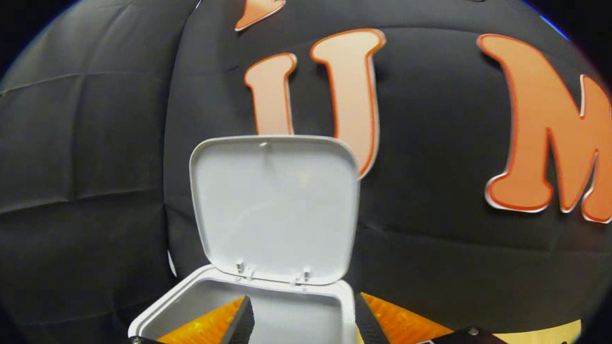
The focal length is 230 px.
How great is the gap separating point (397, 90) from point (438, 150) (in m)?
0.130

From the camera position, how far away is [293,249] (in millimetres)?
270

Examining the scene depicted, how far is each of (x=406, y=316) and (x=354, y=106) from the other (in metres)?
0.351

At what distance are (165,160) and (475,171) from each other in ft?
2.376

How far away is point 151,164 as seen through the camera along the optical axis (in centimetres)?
50.8

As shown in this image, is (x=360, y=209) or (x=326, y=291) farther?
(x=360, y=209)

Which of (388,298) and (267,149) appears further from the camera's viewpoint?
(388,298)

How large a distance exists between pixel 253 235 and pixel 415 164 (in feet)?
0.908

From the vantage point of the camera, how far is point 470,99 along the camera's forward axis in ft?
0.875

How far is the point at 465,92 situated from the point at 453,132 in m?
0.083

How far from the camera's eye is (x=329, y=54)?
365 mm

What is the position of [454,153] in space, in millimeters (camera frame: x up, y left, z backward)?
(41, -234, -298)

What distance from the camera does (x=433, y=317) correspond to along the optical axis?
34.6 cm

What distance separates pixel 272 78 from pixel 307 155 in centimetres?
29.7

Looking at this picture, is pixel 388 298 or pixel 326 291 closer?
pixel 326 291

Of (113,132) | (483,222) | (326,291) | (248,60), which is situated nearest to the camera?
(326,291)

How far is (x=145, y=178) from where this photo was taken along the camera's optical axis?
1.573 ft

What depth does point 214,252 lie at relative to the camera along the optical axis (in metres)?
0.271

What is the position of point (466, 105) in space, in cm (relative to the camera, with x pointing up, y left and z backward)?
(12.9, -25.2, -27.3)

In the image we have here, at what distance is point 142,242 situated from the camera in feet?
1.399

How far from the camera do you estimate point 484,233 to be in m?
0.279

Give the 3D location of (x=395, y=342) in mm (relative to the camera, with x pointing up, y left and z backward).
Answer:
(-88, -45, -70)

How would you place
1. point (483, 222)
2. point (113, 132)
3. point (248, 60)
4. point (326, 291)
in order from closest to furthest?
point (326, 291), point (483, 222), point (113, 132), point (248, 60)
